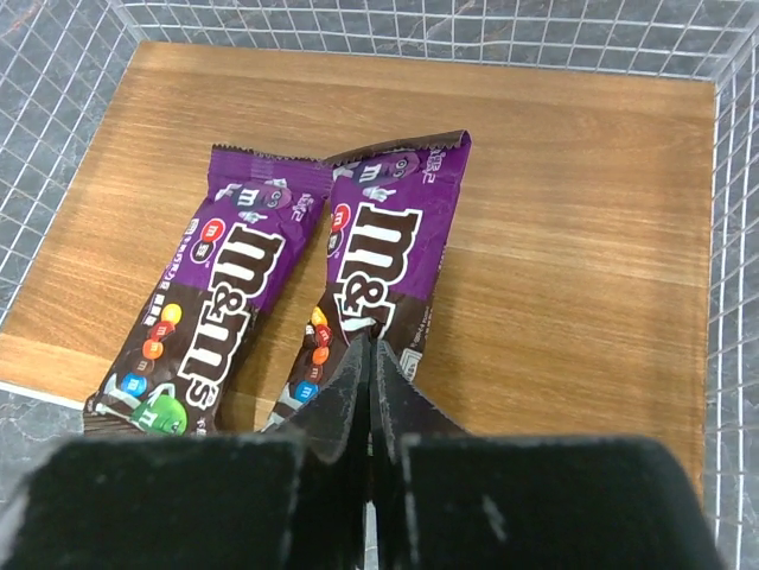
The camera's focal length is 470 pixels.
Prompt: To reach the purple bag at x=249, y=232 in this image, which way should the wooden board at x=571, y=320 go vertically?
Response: up

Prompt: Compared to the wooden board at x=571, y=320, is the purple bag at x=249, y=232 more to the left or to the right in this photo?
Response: left

